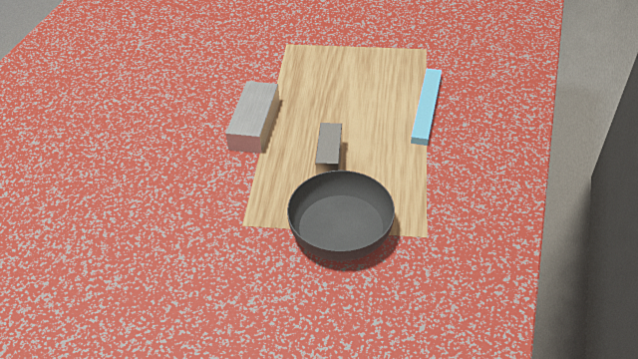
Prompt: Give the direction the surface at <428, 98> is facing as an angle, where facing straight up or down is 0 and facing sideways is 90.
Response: about 0°

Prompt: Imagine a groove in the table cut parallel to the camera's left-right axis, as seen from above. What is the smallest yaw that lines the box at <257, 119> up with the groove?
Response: about 80°

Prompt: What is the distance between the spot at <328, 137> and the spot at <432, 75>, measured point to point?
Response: about 8 inches

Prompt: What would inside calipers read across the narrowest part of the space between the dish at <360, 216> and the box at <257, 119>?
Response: about 4 inches

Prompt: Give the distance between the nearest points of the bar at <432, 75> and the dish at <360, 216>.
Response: about 4 inches

